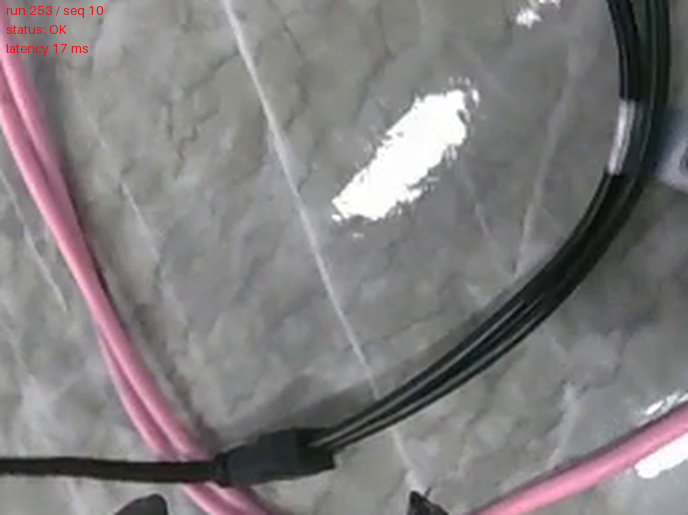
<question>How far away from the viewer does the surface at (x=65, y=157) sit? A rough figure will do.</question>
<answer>22 cm</answer>
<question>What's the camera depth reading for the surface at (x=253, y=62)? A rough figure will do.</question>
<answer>19 cm</answer>
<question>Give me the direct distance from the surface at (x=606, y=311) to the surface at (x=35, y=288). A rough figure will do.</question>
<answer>13 cm</answer>
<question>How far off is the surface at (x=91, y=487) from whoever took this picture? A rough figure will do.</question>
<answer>26 cm</answer>
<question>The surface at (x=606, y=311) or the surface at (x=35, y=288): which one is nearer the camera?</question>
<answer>the surface at (x=606, y=311)</answer>
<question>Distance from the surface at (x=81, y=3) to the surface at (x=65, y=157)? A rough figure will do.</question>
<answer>3 cm</answer>
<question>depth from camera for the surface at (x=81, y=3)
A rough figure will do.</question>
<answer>20 cm</answer>
